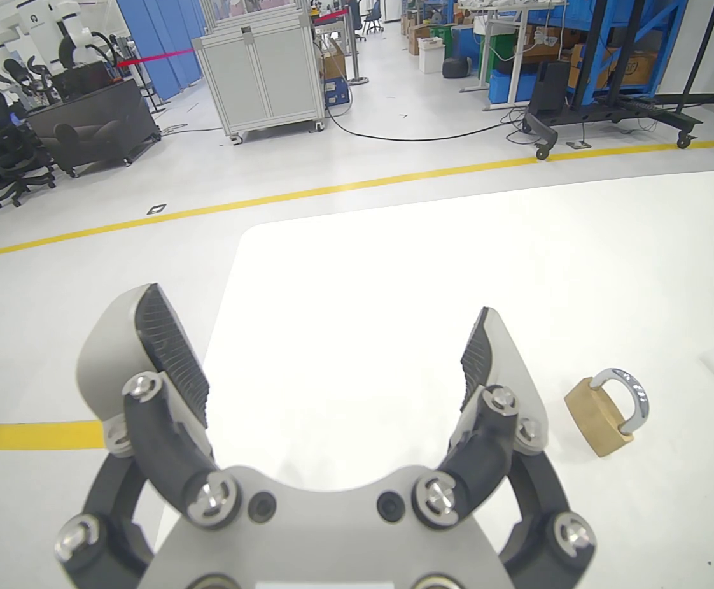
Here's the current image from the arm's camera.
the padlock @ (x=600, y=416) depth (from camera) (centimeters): 21
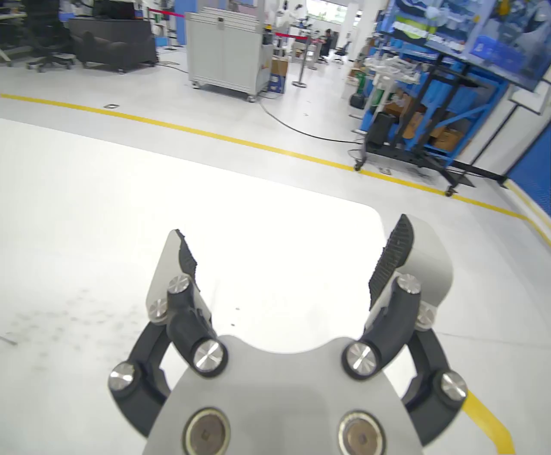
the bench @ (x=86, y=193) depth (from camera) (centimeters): 33
